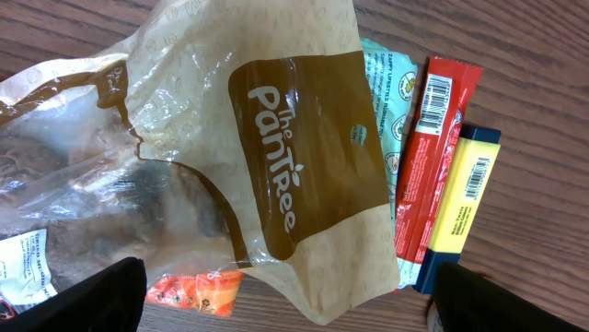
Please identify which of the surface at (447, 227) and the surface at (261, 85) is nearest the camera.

The surface at (261, 85)

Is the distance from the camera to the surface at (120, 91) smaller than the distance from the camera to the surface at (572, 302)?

Yes

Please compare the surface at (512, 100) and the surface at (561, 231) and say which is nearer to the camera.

The surface at (512, 100)

